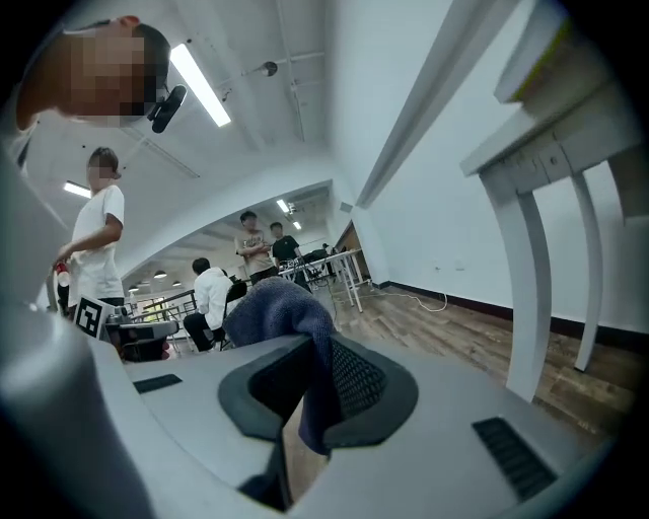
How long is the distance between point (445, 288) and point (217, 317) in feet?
7.221

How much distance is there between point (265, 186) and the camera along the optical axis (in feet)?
8.611

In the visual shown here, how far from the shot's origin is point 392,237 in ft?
6.174

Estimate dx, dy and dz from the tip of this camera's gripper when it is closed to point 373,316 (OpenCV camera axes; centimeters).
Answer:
(53.7, 56.4, 139.7)

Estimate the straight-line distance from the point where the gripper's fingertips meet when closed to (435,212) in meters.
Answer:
1.345

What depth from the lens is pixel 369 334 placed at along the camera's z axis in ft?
3.902

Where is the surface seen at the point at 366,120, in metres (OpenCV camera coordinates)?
(0.411, -1.309, 1.129)

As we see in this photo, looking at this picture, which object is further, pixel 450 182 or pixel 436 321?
pixel 436 321

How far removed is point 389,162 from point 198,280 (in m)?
2.348

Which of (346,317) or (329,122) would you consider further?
(329,122)

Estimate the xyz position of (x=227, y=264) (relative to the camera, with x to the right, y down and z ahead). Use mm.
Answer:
(-3631, 230, 5273)

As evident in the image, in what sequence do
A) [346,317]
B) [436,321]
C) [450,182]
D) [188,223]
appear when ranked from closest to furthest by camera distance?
[450,182]
[436,321]
[346,317]
[188,223]

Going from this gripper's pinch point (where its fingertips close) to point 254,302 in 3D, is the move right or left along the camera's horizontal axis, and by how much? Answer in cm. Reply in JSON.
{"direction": "left", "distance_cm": 4.3}

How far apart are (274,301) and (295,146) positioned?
11.309ft

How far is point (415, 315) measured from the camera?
46.34 inches

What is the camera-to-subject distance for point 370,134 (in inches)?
46.74

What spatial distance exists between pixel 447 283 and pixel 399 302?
62.7 centimetres

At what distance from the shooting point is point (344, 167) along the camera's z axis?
226.6 cm

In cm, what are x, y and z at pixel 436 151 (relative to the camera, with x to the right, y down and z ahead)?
(76.9, -72.3, 77.0)

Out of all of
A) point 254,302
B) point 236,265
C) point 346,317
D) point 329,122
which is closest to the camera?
point 254,302

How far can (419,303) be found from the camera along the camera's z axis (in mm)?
1370

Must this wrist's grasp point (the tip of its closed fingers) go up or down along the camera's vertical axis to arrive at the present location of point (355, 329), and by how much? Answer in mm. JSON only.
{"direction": "down", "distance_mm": 627}

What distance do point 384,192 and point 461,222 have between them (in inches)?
41.66

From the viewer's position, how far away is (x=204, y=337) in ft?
4.378

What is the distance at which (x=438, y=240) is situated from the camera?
3.568ft

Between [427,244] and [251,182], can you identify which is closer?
[427,244]

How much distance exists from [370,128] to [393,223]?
1077mm
